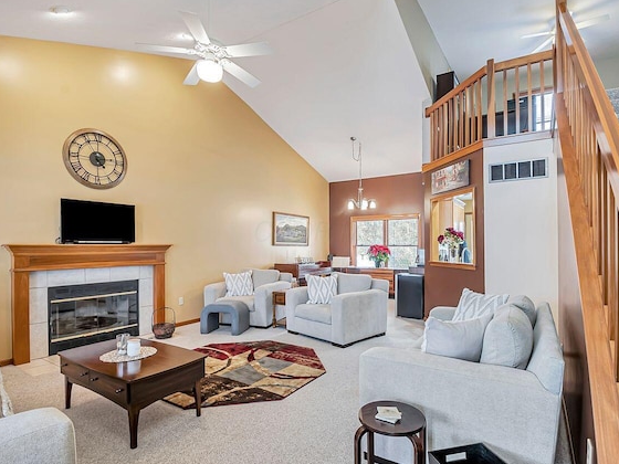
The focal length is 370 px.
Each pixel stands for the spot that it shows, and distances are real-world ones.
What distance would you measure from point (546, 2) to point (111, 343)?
6.89 m

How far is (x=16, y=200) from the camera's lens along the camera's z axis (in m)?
4.30

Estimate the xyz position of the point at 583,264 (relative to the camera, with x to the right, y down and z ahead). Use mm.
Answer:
(1269, 151, 1651)

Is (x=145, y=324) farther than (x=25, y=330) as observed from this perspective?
Yes

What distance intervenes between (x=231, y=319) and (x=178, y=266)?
4.17 ft

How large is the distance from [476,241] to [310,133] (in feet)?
13.7

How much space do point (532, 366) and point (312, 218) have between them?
7.24 m

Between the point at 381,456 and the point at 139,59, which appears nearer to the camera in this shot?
the point at 381,456

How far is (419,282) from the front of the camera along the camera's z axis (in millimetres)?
6149

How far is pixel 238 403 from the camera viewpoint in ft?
10.0

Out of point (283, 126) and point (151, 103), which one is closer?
point (151, 103)

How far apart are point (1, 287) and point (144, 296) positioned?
162 cm

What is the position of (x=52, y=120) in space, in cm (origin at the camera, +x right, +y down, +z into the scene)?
(-311, -135, 457)

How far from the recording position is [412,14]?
17.0 feet

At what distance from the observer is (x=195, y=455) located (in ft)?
7.72

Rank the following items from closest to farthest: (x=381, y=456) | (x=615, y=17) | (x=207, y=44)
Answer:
(x=381, y=456)
(x=207, y=44)
(x=615, y=17)

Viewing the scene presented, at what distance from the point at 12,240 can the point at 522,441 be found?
16.8 feet

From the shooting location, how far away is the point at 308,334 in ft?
16.5

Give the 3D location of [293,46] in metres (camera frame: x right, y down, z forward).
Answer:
(-0.23, -2.67, 5.28)

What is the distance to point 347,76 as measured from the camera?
224 inches

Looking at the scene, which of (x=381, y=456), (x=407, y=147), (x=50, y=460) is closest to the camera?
(x=50, y=460)

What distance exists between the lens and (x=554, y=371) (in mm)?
1646

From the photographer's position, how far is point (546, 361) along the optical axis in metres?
1.69
